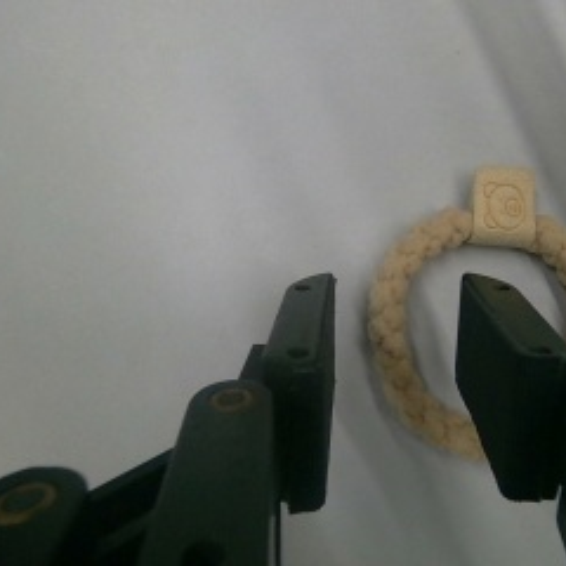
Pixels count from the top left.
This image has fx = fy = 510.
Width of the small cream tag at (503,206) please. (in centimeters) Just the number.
1.4
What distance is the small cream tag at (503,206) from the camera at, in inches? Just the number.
4.5
